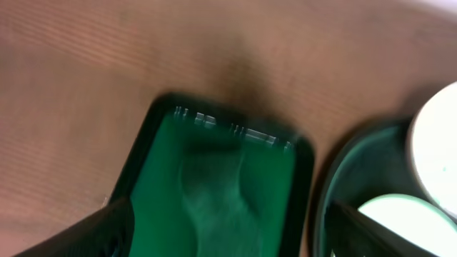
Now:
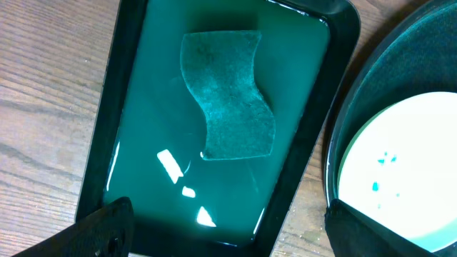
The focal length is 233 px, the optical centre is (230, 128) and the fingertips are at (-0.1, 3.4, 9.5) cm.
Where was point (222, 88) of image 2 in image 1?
[212, 200]
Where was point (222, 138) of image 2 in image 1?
[213, 247]
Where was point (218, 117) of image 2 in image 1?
[208, 226]
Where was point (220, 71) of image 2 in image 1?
[211, 185]
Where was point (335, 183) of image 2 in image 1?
out of view
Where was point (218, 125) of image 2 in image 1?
[209, 234]
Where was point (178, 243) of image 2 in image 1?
out of view
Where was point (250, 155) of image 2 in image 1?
out of view
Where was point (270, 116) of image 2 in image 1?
[255, 226]
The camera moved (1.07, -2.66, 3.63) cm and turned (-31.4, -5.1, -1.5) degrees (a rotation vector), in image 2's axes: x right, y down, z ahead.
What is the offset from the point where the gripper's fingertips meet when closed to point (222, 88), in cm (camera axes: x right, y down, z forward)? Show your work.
In image 1: (212, 200)
Lens distortion: small
Without the rotation = (212, 200) rotated by (31.4, 5.1, 1.5) degrees = (233, 69)
Disparity in y = 69 − 88 = -19 px
Pixels from centre = 69 − 128 = -59 px
Depth = (focal length × move down − pixels from centre × move ahead) ÷ disparity = (233 × (-2.66) − (-59) × 3.63) ÷ (-19) = (-619.78 − (-214.17)) ÷ (-19) = -405.61 ÷ (-19) = 21.3 cm
Right of the camera = (x − centre x) × depth ÷ focal length = (222 − 230) × 21.3 ÷ 233 = -0.7 cm
Down from the camera = (y − centre y) × depth ÷ focal length = (88 − 128) × 21.3 ÷ 233 = -3.7 cm
Offset = (right, down, depth) − fingertips = (-0.7, -3.7, 21.3) − (-0.1, 3.4, 9.5) = (-0.6, -7.1, 11.8) cm
If I closed now, would that point be between the fingertips? no
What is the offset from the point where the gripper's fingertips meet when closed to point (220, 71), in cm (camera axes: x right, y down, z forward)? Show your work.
In image 1: (211, 185)
Lens distortion: small
Without the rotation = (211, 185) rotated by (31.4, 5.1, 1.5) degrees = (232, 54)
Disparity in y = 54 − 71 = -17 px
Pixels from centre = 54 − 128 = -74 px
Depth = (focal length × move down − pixels from centre × move ahead) ÷ disparity = (233 × (-2.66) − (-74) × 3.63) ÷ (-17) = (-619.78 − (-268.62)) ÷ (-17) = -351.16 ÷ (-17) = 20.7 cm
Right of the camera = (x − centre x) × depth ÷ focal length = (220 − 230) × 20.7 ÷ 233 = -0.9 cm
Down from the camera = (y − centre y) × depth ÷ focal length = (71 − 128) × 20.7 ÷ 233 = -5.1 cm
Offset = (right, down, depth) − fingertips = (-0.9, -5.1, 20.7) − (-0.1, 3.4, 9.5) = (-0.8, -8.5, 11.2) cm
If I closed now, would that point be between the fingertips? no
